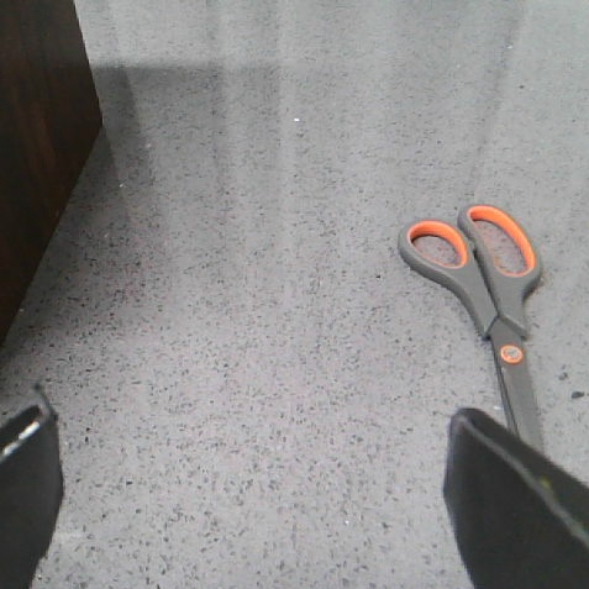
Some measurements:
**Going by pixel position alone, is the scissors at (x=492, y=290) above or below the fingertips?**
above

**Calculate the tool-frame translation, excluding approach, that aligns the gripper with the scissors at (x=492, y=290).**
132 millimeters to the right / 52 millimeters down

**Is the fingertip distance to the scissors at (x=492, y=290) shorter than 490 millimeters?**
yes

